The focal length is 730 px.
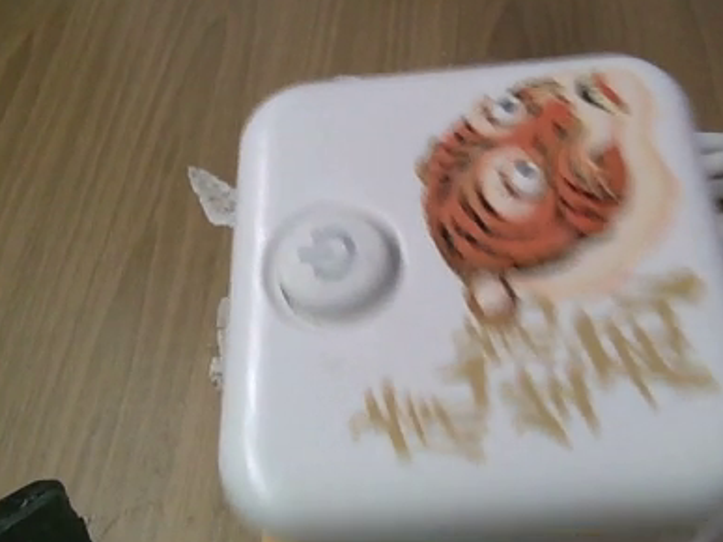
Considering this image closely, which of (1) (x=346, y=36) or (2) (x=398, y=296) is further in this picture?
(1) (x=346, y=36)

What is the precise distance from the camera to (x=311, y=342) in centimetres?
7.7

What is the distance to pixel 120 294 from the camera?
0.882 ft

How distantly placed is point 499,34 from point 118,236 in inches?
6.93

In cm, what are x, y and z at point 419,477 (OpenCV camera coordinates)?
(0.6, 2.0, 7.0)

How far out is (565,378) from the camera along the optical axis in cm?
7.1

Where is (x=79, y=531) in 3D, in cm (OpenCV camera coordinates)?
(-3.5, 3.3, 9.5)

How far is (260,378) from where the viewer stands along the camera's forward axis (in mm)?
76

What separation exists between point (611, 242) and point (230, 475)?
4.6 centimetres

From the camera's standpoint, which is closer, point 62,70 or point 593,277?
point 593,277

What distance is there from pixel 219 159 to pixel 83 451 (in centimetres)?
12.0

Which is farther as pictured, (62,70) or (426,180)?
(62,70)

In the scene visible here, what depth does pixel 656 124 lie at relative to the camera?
83mm

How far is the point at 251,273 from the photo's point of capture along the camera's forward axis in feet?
0.267

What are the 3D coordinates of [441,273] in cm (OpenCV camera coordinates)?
(0.9, 0.0, 7.8)

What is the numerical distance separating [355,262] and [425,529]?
0.028 metres

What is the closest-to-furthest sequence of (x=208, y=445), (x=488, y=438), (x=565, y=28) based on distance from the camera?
1. (x=488, y=438)
2. (x=208, y=445)
3. (x=565, y=28)

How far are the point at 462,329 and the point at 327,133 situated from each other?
0.030 m

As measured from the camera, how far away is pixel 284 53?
323 mm

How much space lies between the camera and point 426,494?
2.73 inches

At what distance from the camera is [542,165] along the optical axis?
82 millimetres

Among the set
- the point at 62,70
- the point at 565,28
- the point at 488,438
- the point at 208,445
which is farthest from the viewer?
the point at 62,70
